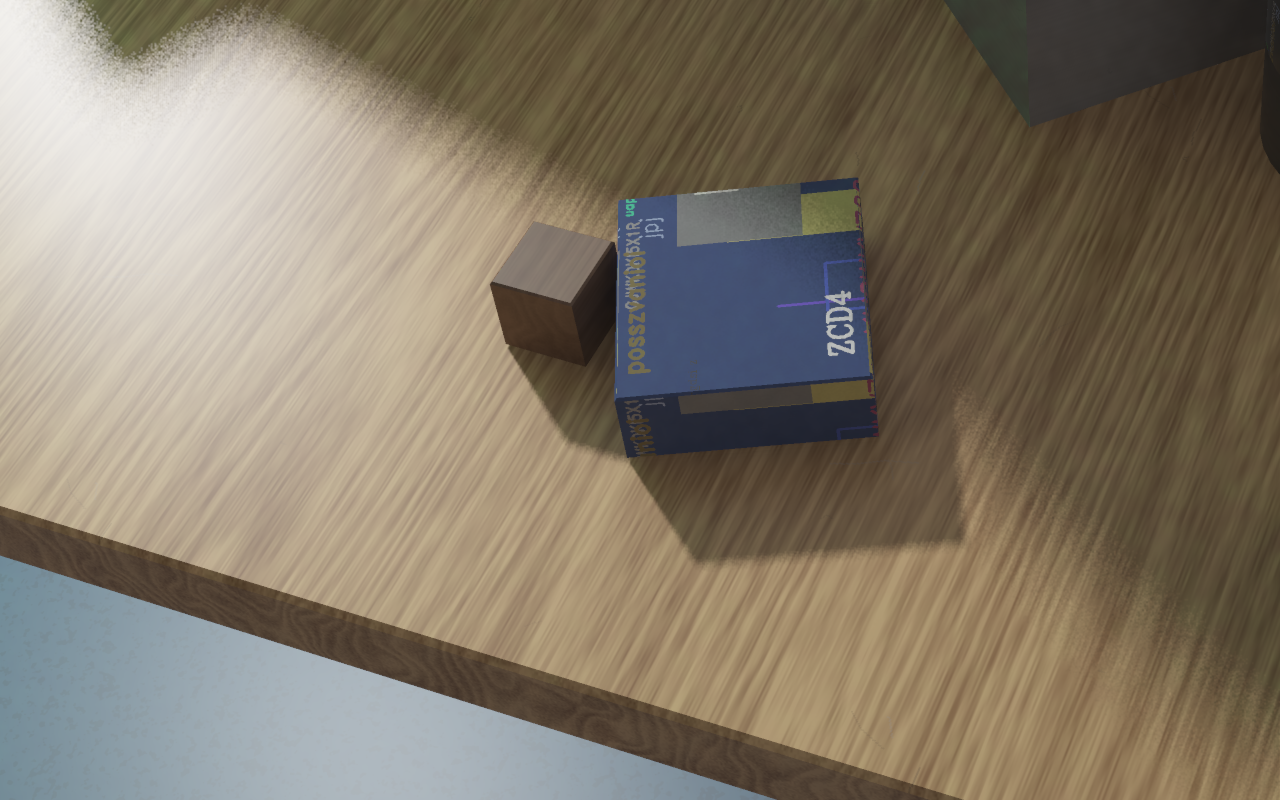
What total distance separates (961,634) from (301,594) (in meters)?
0.199

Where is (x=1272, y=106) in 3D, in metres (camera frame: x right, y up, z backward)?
(0.203, 0.094, -0.787)

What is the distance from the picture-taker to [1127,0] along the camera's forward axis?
2.635 ft

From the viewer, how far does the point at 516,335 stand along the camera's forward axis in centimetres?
79.0

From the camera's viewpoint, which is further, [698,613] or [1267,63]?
[1267,63]

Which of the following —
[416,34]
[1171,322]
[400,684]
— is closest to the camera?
[1171,322]

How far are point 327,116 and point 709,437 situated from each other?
0.726 feet

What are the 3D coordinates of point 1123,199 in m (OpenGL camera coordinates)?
(0.158, 0.065, -0.802)

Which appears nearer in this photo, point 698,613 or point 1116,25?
point 698,613

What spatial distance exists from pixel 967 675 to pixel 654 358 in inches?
5.43

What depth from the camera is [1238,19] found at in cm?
82.6

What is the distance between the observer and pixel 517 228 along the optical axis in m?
0.833

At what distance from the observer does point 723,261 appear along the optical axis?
2.524 feet

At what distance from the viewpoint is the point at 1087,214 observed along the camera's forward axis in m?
0.800

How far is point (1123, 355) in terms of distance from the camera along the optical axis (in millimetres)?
758

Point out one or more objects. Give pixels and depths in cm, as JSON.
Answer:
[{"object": "box", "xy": [743, 319], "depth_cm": 75.2}]

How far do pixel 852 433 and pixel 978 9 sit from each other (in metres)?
0.179

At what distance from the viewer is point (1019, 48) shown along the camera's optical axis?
812 mm
